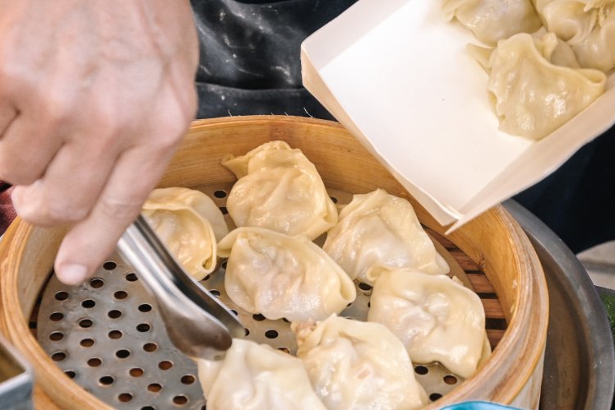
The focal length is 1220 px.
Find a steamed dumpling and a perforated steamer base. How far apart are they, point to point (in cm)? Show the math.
Steamed dumpling: pixel (262, 394), depth: about 61.3 cm
Perforated steamer base: pixel (154, 368), depth: about 64.4 cm
Difference in the image plane: about 5.9 cm
Depth difference = 64.4 - 61.3 = 3.1 cm
Distance = sqrt(difference in the image plane^2 + depth difference^2) = sqrt(5.9^2 + 3.1^2) = 6.7 cm
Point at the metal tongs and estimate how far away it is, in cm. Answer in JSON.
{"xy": [179, 296], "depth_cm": 59.3}
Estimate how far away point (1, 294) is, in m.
0.62
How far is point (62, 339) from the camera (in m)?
0.66
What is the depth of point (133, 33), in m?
0.52
